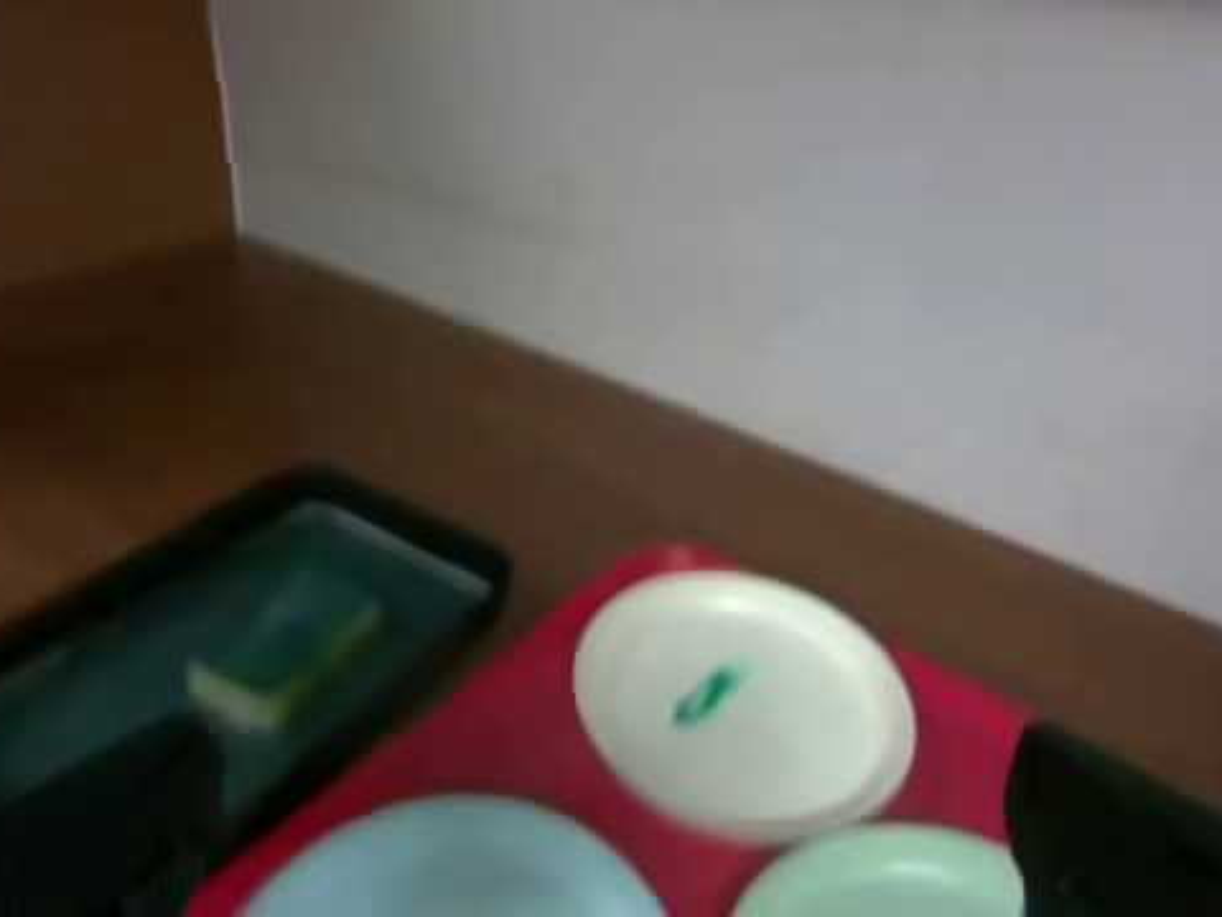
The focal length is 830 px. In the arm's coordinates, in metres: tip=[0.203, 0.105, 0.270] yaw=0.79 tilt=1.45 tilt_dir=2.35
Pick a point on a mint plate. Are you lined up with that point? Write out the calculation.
Mint plate: pixel (897, 874)
Going straight down, the gripper lands: below the picture
Gap right in the picture ≈ 0.159 m
Gap up in the picture ≈ 0.160 m
Picture right, in the arm's axes = (cos(yaw), sin(yaw)) = (cos(0.79), sin(0.79)) = (0.704, 0.710)
Picture up, in the arm's axes = (-sin(yaw), cos(yaw)) = (-0.710, 0.704)
Move = gap right × picture right + gap up × picture up = 0.159 × (0.704, 0.710) + 0.160 × (-0.710, 0.704) = (-0.002, 0.226) m
New position = tip + move = (0.203, 0.105) + (-0.002, 0.226) = (0.201, 0.331) m
Length of the move = √((-0.002)² + 0.226²) = 0.226 m
Lined up (within 0.02 m)? 0.226 ≥ 0.02, so no
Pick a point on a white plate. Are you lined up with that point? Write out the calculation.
White plate: pixel (744, 701)
Going straight down, the gripper lands: below the picture
Gap right in the picture ≈ 0.104 m
Gap up in the picture ≈ 0.270 m
Picture right, in the arm's axes = (cos(yaw), sin(yaw)) = (cos(0.79), sin(0.79)) = (0.704, 0.710)
Picture up, in the arm's axes = (-sin(yaw), cos(yaw)) = (-0.710, 0.704)
Move = gap right × picture right + gap up × picture up = 0.104 × (0.704, 0.710) + 0.270 × (-0.710, 0.704) = (-0.118, 0.264) m
New position = tip + move = (0.203, 0.105) + (-0.118, 0.264) = (0.085, 0.369) m
Length of the move = √((-0.118)² + 0.264²) = 0.289 m
Lined up (within 0.02 m)? 0.289 ≥ 0.02, so no
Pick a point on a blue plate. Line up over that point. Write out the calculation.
Blue plate: pixel (449, 862)
Going straight down, the gripper lands: below the picture
Gap right in the picture ≈ -0.046 m
Gap up in the picture ≈ 0.157 m
Picture right, in the arm's axes = (cos(yaw), sin(yaw)) = (cos(0.79), sin(0.79)) = (0.704, 0.710)
Picture up, in the arm's axes = (-sin(yaw), cos(yaw)) = (-0.710, 0.704)
Move = gap right × picture right + gap up × picture up = -0.046 × (0.704, 0.710) + 0.157 × (-0.710, 0.704) = (-0.144, 0.078) m
New position = tip + move = (0.203, 0.105) + (-0.144, 0.078) = (0.059, 0.183) m
Length of the move = √((-0.144)² + 0.078²) = 0.164 m
Lined up to begin with (within 0.02 m)? 0.164 ≥ 0.02, so no
